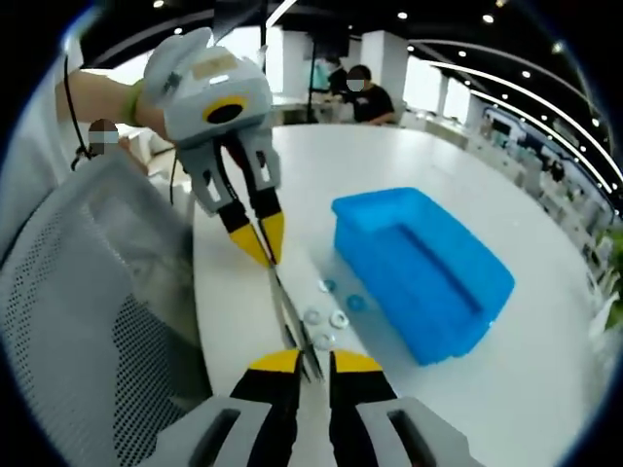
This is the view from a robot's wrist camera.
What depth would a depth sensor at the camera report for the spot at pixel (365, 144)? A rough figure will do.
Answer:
Approx. 541 mm.
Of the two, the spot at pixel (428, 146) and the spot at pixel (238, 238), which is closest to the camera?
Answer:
The spot at pixel (238, 238).
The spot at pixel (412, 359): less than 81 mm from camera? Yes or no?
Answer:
No.
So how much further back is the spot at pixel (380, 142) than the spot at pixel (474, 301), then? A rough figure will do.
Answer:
Approx. 412 mm.
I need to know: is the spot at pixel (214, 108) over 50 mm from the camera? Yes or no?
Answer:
Yes.
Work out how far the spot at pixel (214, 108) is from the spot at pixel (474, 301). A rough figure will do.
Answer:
Approx. 282 mm.
